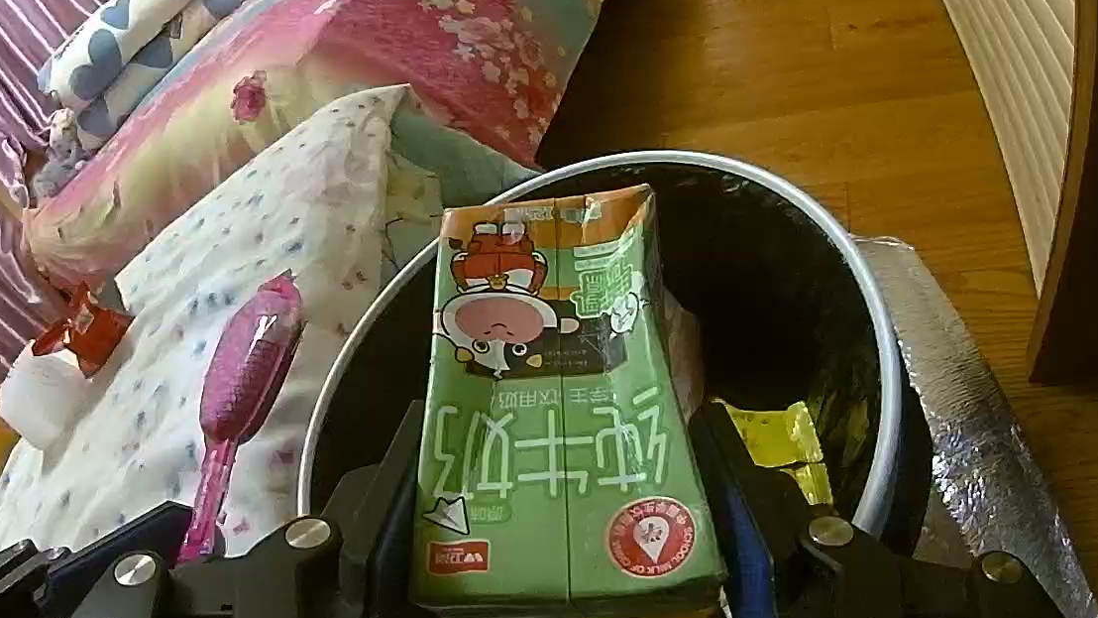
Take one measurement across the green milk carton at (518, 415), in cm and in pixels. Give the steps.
True size ~ 4.2 cm
Edge pixels: (424, 427), (673, 396)
Size in the image = sqrt((673 - 424)**2 + (427 - 396)**2) = 251 px
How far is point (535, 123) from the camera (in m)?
0.872
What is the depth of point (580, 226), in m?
0.127
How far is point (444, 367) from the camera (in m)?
0.107
